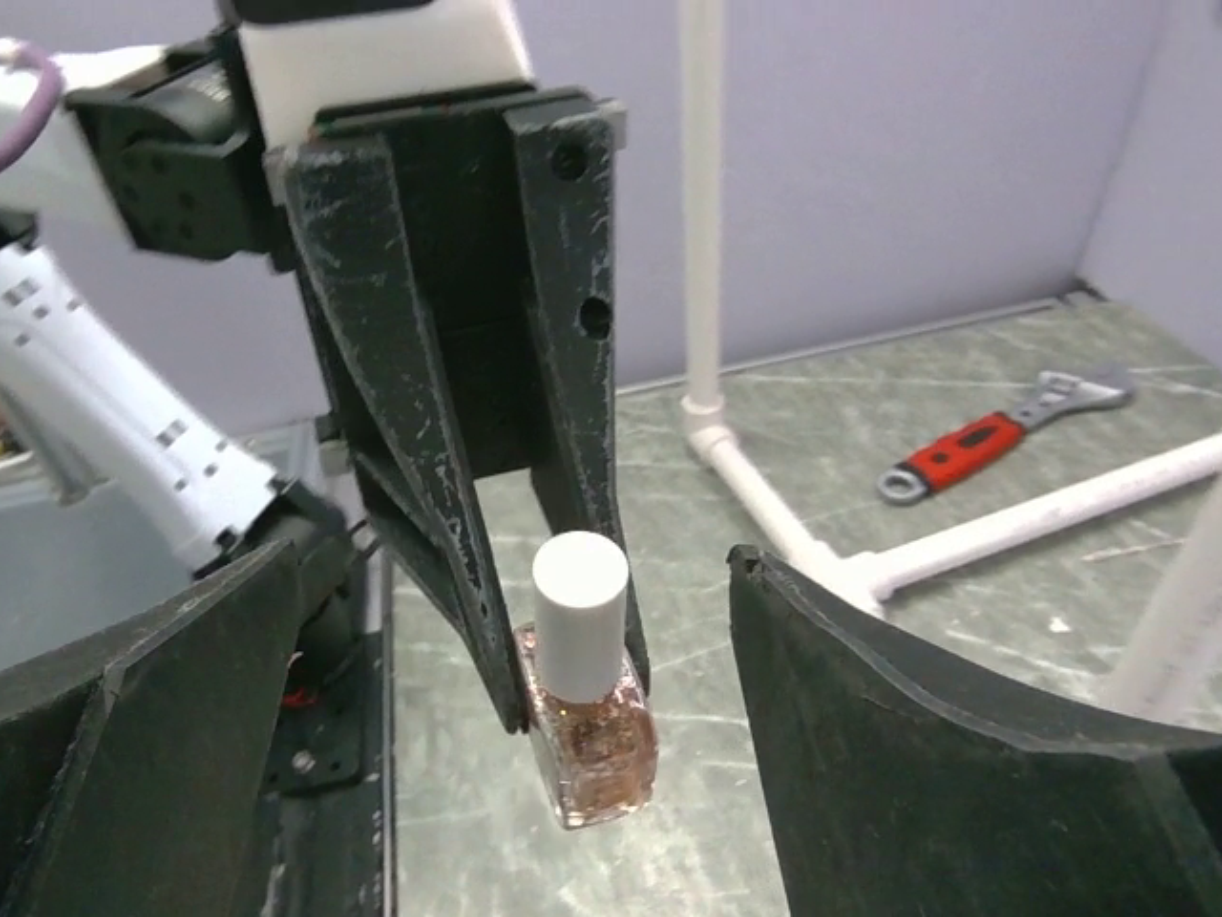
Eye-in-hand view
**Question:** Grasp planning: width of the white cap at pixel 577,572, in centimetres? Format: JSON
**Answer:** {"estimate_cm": 1.4}

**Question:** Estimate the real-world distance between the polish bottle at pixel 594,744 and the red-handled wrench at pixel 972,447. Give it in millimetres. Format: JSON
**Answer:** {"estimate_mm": 584}

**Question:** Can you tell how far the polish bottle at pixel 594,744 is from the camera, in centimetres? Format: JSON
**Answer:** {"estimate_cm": 15.7}

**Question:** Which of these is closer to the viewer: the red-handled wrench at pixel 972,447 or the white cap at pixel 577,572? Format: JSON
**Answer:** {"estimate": "white cap"}

